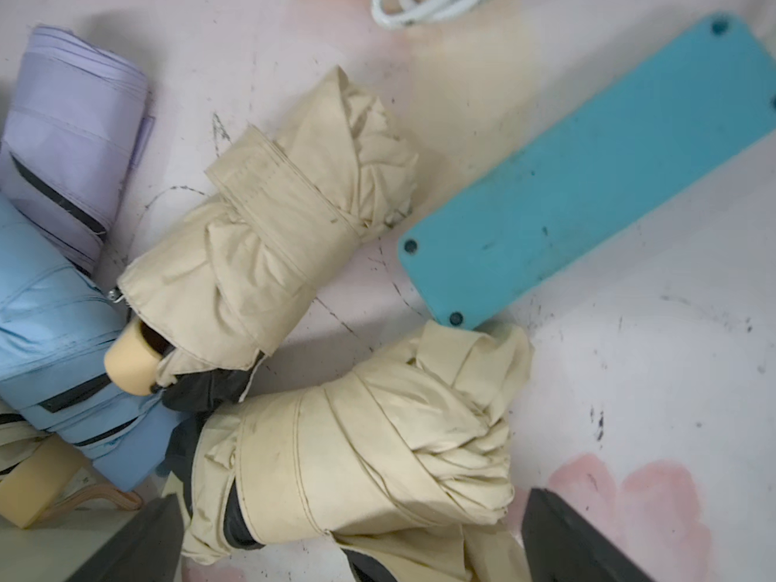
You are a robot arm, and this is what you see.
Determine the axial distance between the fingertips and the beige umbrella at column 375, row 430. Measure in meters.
0.053 m
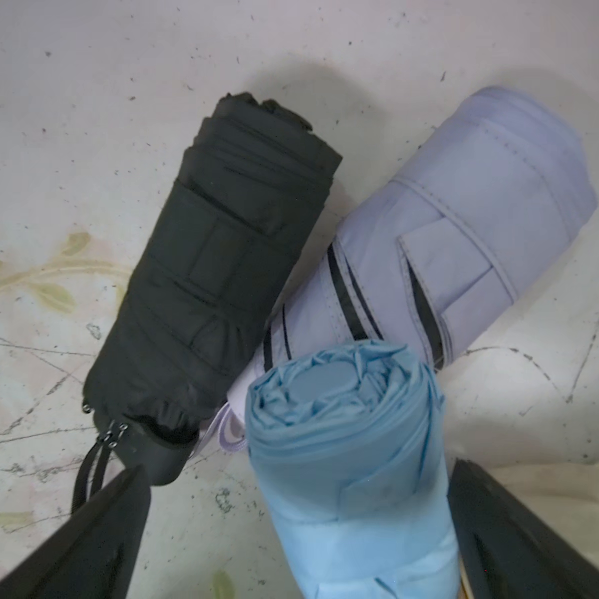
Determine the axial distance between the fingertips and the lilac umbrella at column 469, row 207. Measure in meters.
0.054 m
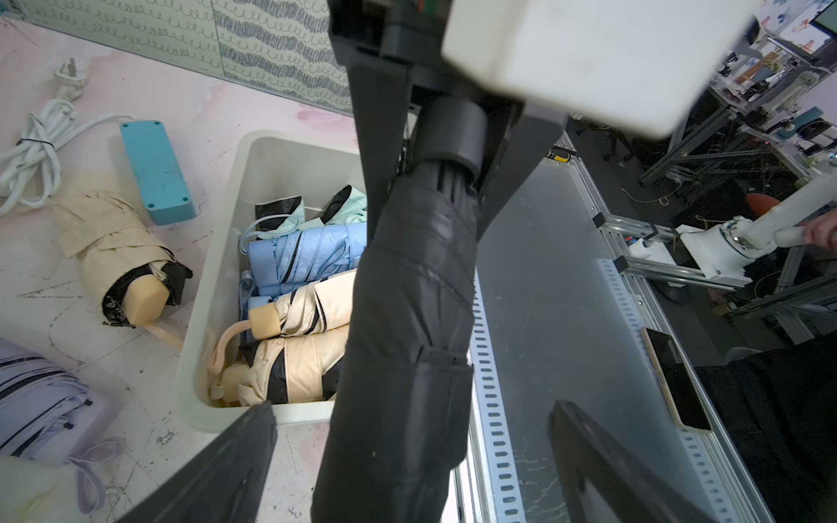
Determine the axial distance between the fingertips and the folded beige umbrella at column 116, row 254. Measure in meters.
0.207 m
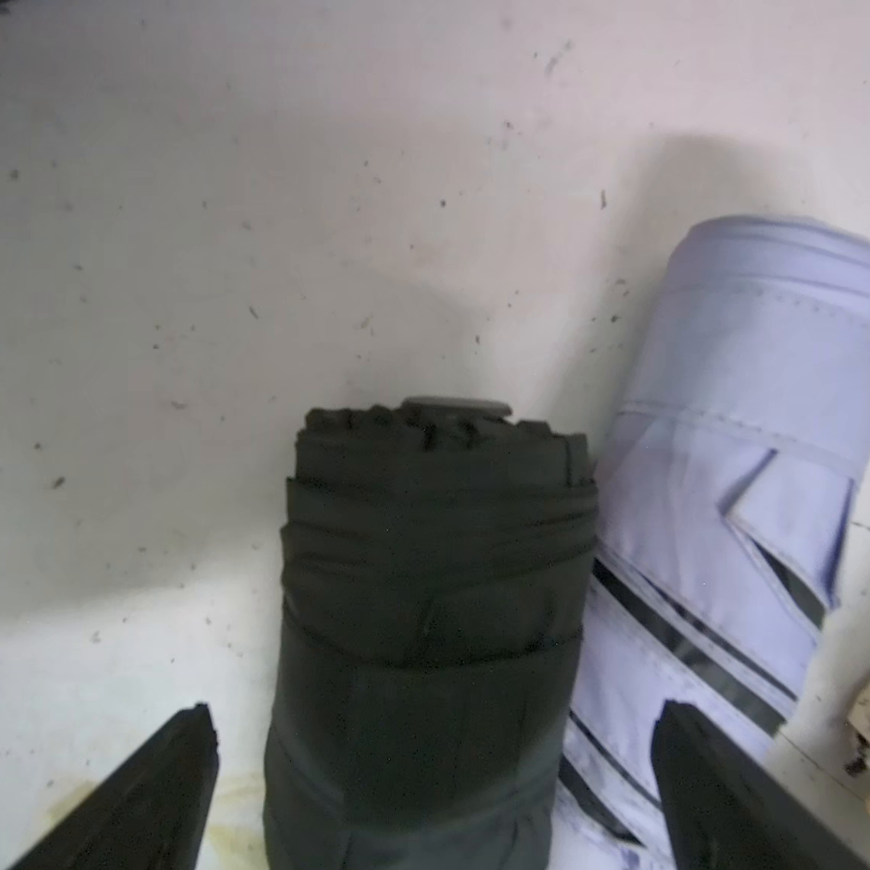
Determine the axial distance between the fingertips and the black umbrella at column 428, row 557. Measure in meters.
0.007 m
